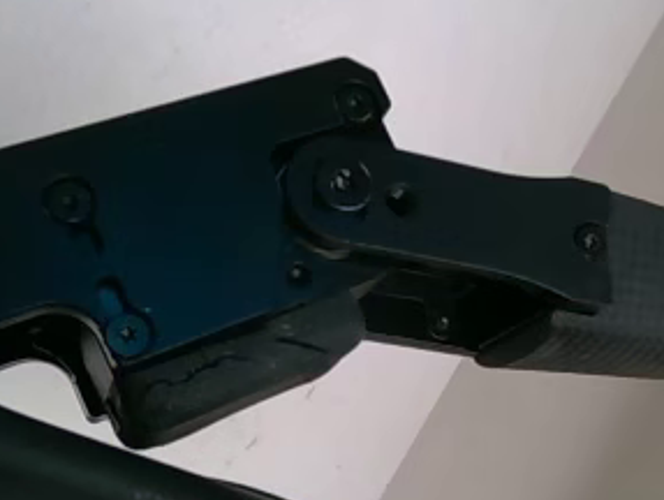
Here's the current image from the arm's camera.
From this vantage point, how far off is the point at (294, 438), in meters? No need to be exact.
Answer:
0.55 m
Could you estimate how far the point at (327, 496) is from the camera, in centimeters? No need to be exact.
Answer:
62 cm
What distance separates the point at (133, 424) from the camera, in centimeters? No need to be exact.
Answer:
8 cm
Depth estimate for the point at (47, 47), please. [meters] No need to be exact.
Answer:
0.31 m
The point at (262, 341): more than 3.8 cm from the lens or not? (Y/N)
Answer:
Y
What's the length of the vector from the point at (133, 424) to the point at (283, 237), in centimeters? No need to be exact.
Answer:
2 cm
